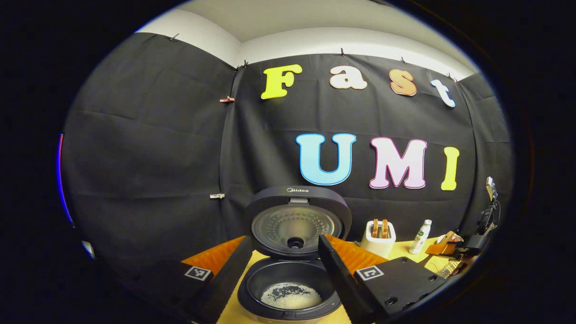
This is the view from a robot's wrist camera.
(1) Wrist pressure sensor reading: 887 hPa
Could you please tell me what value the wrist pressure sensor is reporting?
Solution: The wrist pressure sensor is reporting 887 hPa.
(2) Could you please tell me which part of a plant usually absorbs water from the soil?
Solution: The roots usually absorb water from the soil.
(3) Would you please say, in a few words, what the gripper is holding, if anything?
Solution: Nothing that can be seen
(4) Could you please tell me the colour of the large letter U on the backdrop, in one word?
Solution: Blue
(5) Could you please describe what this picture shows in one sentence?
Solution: A fisheye view shows two gripper fingers in front of an open rice cooker with white contents, with a black cloth backdrop behind it bearing colourful letters that spell "Fast UMI".
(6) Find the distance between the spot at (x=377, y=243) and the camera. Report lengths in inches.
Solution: 16.0 in
